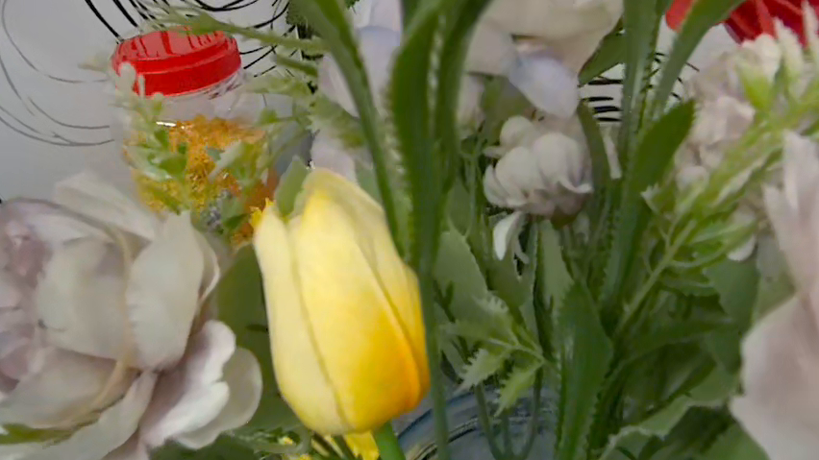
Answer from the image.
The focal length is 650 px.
Measure the width of the yellow tulip from the image. -> 1.0 in
what depth is the yellow tulip at -> 4.3 in
